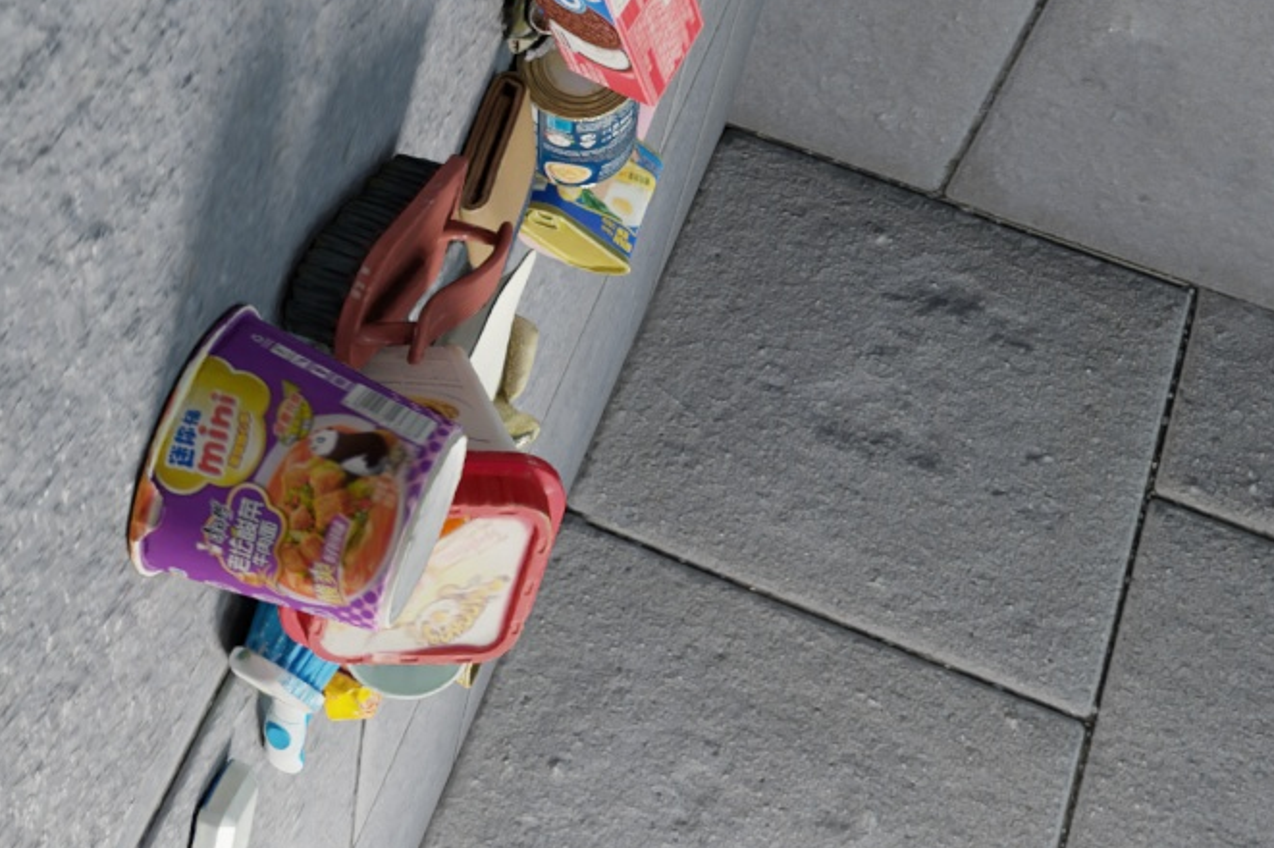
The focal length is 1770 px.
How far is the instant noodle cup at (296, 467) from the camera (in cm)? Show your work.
Edge pixels: (156, 424), (434, 545)
Actual size across the view ≈ 11.5 cm
Size in the image = √((434 - 156)² + (545 - 424)²) = 303 px
Distance = focal length × actual size / size in the image = 1770 × 11.5 / 303 = 67.2 cm
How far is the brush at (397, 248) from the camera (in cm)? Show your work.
Edge pixels: (286, 329), (464, 157)
Actual size across the view ≈ 10.8 cm
Size in the image = √((464 - 286)² + (329 - 157)²) = 248 px
Distance = focal length × actual size / size in the image = 1770 × 10.8 / 248 = 77.1 cm
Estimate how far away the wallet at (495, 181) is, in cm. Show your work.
Edge pixels: (500, 74), (477, 267)
Actual size across the view ≈ 11.3 cm
Size in the image = √((500 - 477)² + (267 - 74)²) = 194 px
Distance = focal length × actual size / size in the image = 1770 × 11.3 / 194 = 103.1 cm
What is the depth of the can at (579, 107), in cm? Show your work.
Edge pixels: (554, 45), (554, 185)
Actual size across the view ≈ 8.5 cm
Size in the image = 185 - 45 = 140 px
Distance = focal length × actual size / size in the image = 1770 × 8.5 / 140 = 107.5 cm
